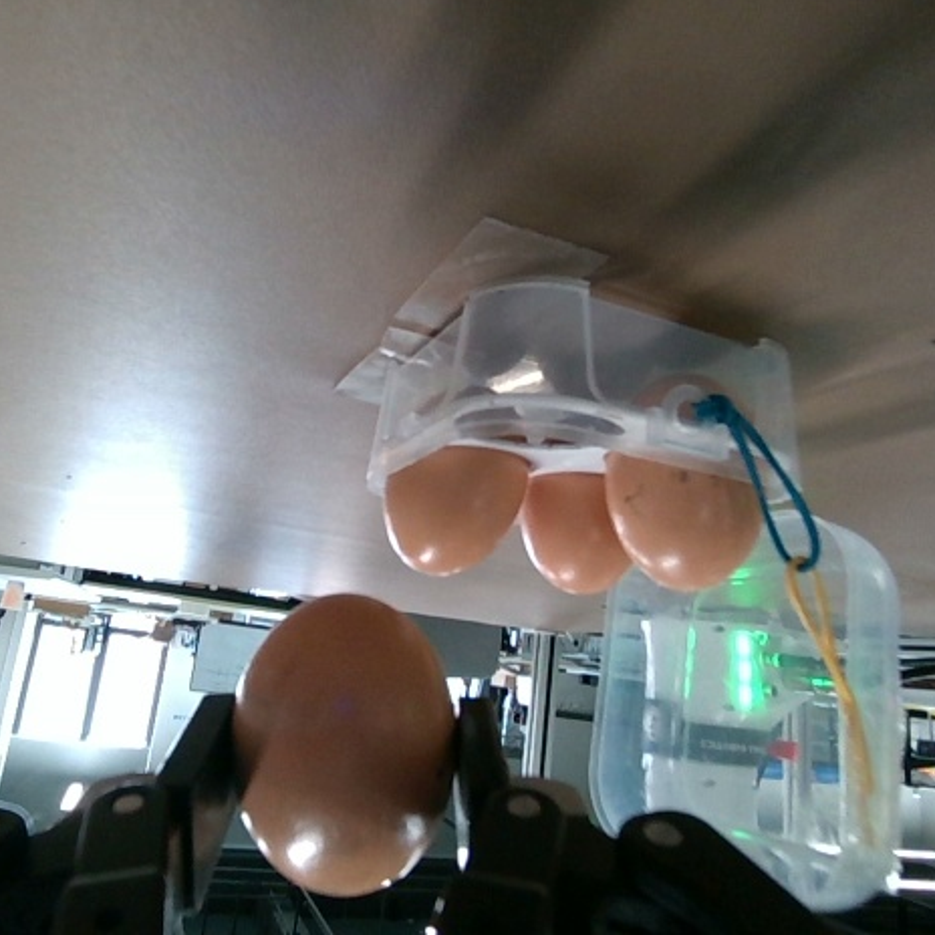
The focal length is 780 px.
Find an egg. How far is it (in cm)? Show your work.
Location: (345, 722)
Endpoints: (344, 595), (344, 895)
Span in the image = 895 - 595 = 300 px
Physical span ≈ 5.4 cm
Depth = focal length * physical span / span in the image = 780 * 5.4 / 300 = 14.0 cm
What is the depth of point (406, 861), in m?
0.140
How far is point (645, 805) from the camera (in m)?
0.240
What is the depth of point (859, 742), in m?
0.184
